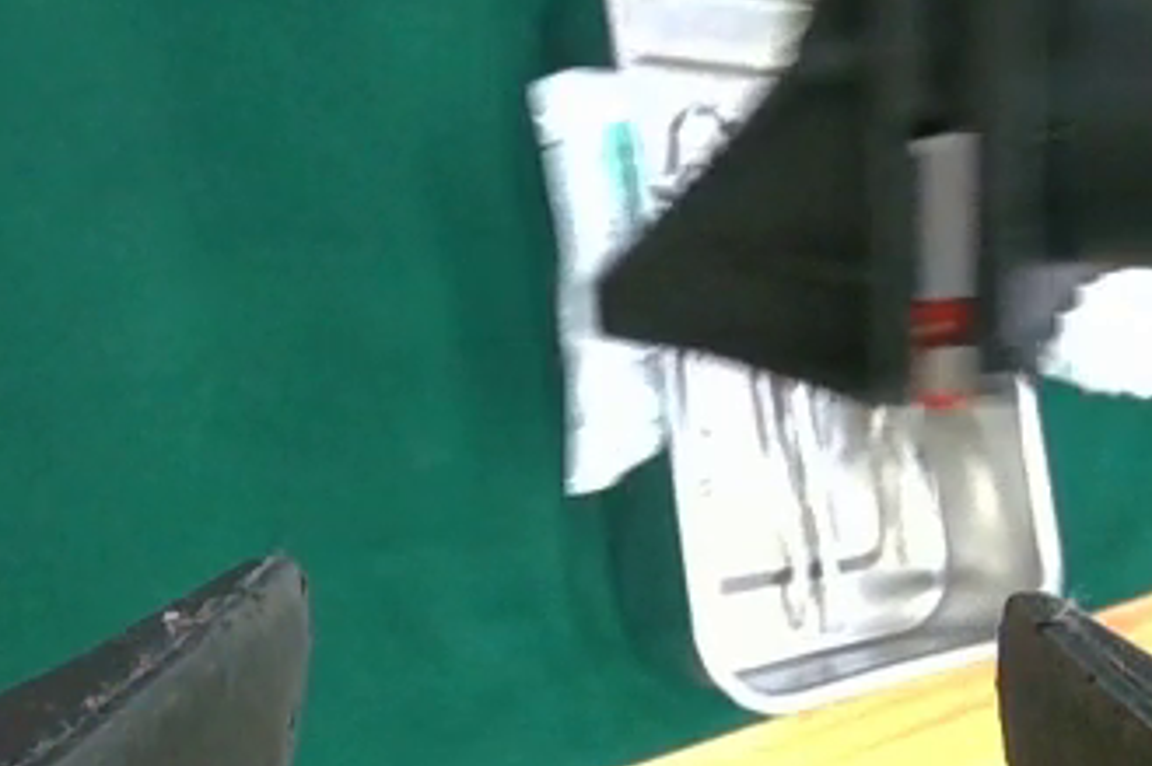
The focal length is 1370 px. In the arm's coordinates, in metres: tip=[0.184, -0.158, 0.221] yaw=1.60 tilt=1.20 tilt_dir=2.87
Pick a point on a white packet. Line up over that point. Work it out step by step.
White packet: at (579, 106)
Spot straight below the gripper: (96, 674)
Error right in the picture ~ 0.115 m
Error up in the picture ~ 0.173 m
Picture right, in the arm's axes = (cos(yaw), sin(yaw)) = (cos(1.60), sin(1.60)) = (-0.029, 1.000)
Picture up, in the arm's axes = (-sin(yaw), cos(yaw)) = (-1.000, -0.029)
Move = error right * picture right + error up * picture up = 0.115 * (-0.029, 1.000) + 0.173 * (-1.000, -0.029) = (-0.176, 0.110) m
Target = tip + move = (0.184, -0.158) + (-0.176, 0.110) = (0.008, -0.048) m
Length of the move = sqrt((-0.176)**2 + 0.110**2) = 0.208 m
Lined up to begin with (within 0.02 m)? 0.208 >= 0.02, so no
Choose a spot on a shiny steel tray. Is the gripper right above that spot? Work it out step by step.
Shiny steel tray: at (859, 536)
Spot straight below the gripper: (96, 674)
Error right in the picture ~ 0.248 m
Error up in the picture ~ 0.062 m
Picture right, in the arm's axes = (cos(yaw), sin(yaw)) = (cos(1.60), sin(1.60)) = (-0.029, 1.000)
Picture up, in the arm's axes = (-sin(yaw), cos(yaw)) = (-1.000, -0.029)
Move = error right * picture right + error up * picture up = 0.248 * (-0.029, 1.000) + 0.062 * (-1.000, -0.029) = (-0.069, 0.246) m
Target = tip + move = (0.184, -0.158) + (-0.069, 0.246) = (0.115, 0.088) m
Length of the move = sqrt((-0.069)**2 + 0.246**2) = 0.255 m
Lined up (within 0.02 m)? 0.255 >= 0.02, so no
